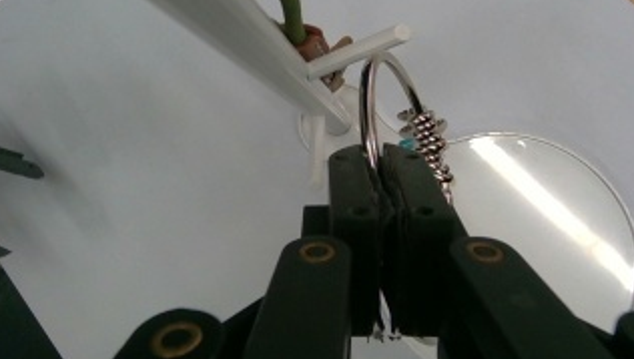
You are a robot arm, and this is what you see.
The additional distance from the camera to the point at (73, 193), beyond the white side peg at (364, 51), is 22cm.
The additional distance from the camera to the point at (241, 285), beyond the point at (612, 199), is 7cm.
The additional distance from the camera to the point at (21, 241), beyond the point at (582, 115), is 11cm.
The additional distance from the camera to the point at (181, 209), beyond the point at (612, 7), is 7cm.
